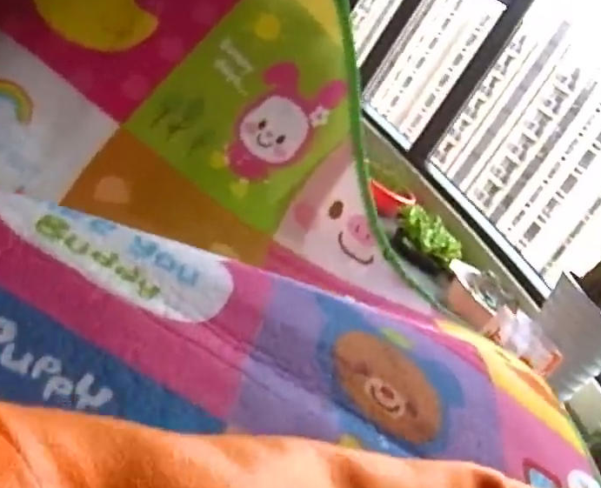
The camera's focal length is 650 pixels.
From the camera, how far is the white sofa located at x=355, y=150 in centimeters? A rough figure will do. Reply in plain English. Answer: No white sofa in view, so I can't say.
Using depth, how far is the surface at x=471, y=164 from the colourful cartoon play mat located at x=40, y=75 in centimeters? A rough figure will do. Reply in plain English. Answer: Estimated: 264 cm.
